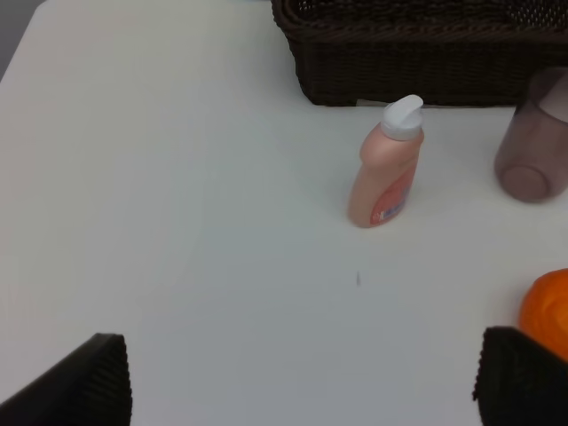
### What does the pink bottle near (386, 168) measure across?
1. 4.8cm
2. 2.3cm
1. 4.8cm

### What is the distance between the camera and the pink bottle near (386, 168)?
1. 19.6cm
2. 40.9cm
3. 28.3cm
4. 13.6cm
2. 40.9cm

